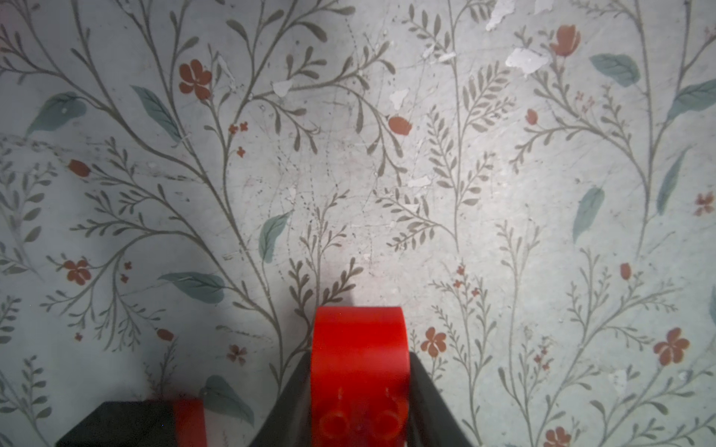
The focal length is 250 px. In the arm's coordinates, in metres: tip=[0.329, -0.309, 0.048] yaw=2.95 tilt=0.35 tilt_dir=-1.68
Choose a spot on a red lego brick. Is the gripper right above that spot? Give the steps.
Red lego brick: at (359, 360)
Spot straight below the gripper: (357, 364)
Gap right in the image ~ 0.001 m
Gap up in the image ~ 0.011 m
Image right, in the arm's axes = (cos(yaw), sin(yaw)) = (cos(2.95), sin(2.95)) = (-0.982, 0.190)
Image up, in the arm's axes = (-sin(yaw), cos(yaw)) = (-0.190, -0.982)
Move = gap right * image right + gap up * image up = 0.001 * (-0.982, 0.190) + 0.011 * (-0.190, -0.982) = (-0.003, -0.011) m
New position = tip + move = (0.329, -0.309) + (-0.003, -0.011) = (0.326, -0.320) m
Length of the move = sqrt((-0.003)**2 + (-0.011)**2) = 0.011 m
Lined up (within 0.02 m)? 0.011 < 0.02, so yes
